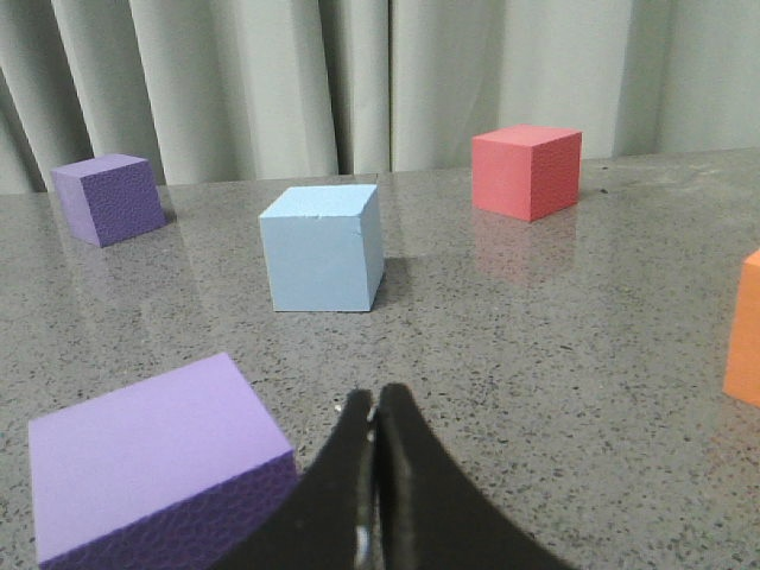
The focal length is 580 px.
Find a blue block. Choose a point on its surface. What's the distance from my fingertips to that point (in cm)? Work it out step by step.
Where the fingertips would meet: pixel (391, 431), depth ≈ 11.7 cm
Blue block: pixel (322, 247), depth ≈ 33.3 cm
Ahead = object depth - fingertip depth = 33.3 - 11.7 = 21.6 cm
Right of the fingertips ≈ -3.4 cm
Down from the fingertips ≈ -4.5 cm
Straight-line distance = √(ahead² + right² + down²) = √(21.6² + (-3.4)² + (-4.5)²) = 22.3 cm
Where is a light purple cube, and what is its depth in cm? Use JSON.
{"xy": [154, 457], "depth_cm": 15.5}
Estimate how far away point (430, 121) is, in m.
0.615
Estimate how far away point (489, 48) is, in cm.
60.9
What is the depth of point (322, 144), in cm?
63.0
